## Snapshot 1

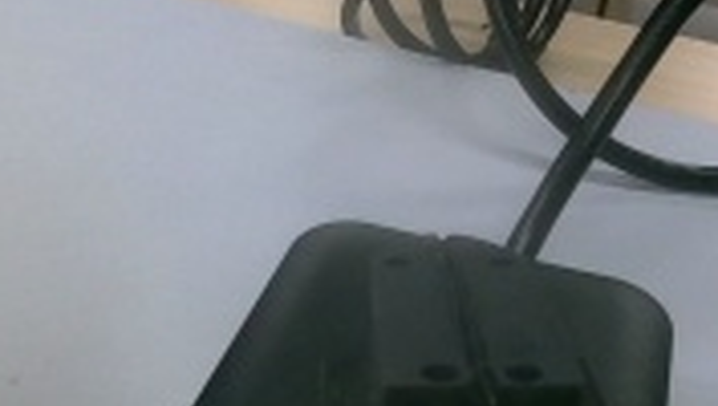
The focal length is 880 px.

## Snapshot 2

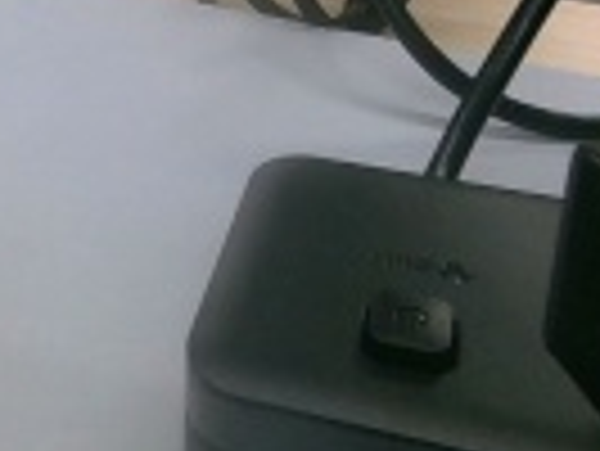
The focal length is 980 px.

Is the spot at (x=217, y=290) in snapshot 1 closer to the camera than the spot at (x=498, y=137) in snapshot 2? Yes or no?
yes

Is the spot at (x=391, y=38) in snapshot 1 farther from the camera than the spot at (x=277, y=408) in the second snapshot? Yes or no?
yes

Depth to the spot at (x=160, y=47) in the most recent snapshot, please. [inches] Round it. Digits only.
13

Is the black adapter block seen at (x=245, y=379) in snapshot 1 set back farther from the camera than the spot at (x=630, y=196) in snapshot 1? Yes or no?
no

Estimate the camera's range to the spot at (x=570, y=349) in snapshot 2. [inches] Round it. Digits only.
4

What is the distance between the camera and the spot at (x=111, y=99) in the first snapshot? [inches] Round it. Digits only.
11

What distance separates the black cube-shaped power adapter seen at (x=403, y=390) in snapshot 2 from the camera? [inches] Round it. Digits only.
5

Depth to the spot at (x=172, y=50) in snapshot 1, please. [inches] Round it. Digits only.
12

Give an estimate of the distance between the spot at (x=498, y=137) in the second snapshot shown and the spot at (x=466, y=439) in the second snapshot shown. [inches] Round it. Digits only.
7

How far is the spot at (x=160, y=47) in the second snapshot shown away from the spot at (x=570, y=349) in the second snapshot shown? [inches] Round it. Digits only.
9

